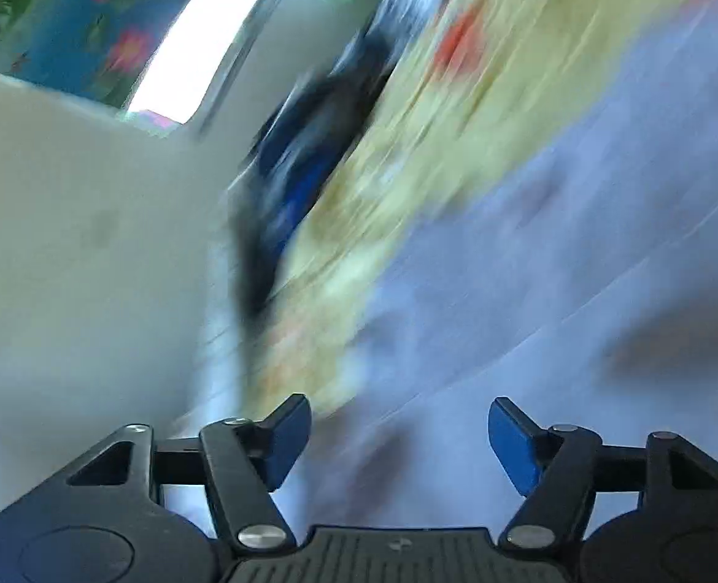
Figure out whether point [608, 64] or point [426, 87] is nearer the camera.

point [608, 64]

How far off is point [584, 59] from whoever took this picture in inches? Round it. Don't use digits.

nine inches

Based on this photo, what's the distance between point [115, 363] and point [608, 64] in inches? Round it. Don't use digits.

eighty-six inches

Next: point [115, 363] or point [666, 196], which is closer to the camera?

point [666, 196]

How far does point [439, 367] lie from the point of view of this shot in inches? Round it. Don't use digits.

ten inches

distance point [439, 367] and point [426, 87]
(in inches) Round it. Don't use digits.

thirteen inches

